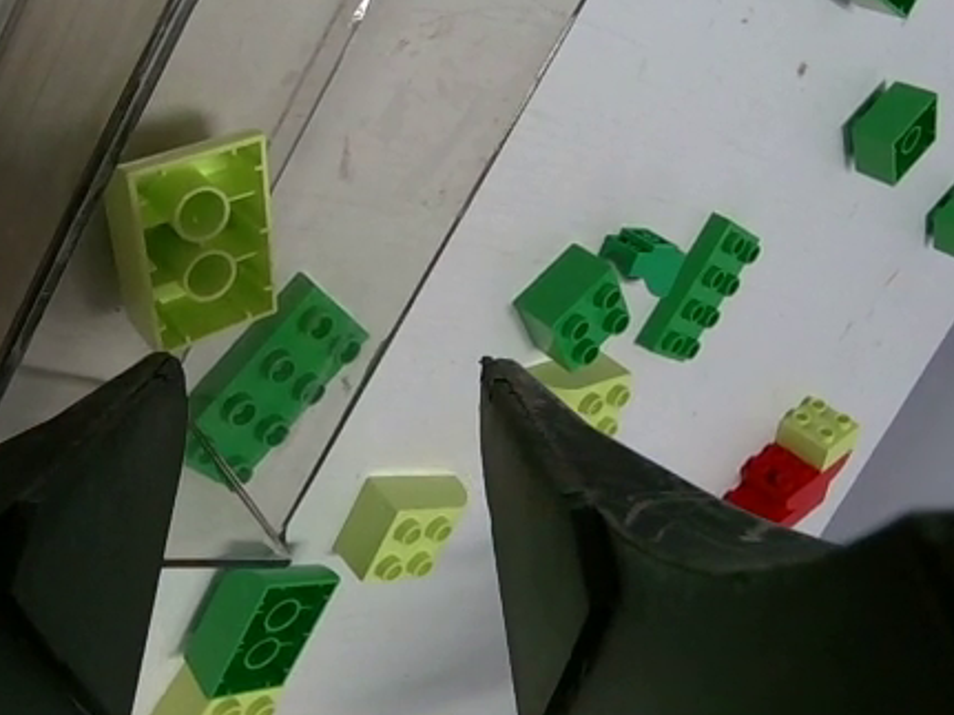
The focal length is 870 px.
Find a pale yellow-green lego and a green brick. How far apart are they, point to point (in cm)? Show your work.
Pale yellow-green lego: at (401, 523), depth ≈ 30.1 cm
Green brick: at (257, 618), depth ≈ 27.6 cm
Gap across the image ≈ 5.3 cm
Depth gap = 30.1 − 27.6 = 2.5 cm
Distance = √(gap across the image² + depth gap²) = √(5.3² + 2.5²) = 5.9 cm
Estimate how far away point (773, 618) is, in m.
0.05
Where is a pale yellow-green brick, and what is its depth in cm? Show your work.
Location: (817, 434)
Edge pixels: (789, 413), (848, 452)
Span in pixels = √((848 − 789)² + (452 − 413)²) = 71 px
Physical span ≈ 3.9 cm
Distance from the camera = focal length × physical span / span in pixels = 870 × 3.9 / 71 = 47.8 cm
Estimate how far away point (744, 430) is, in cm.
49.3
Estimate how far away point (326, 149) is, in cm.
21.4
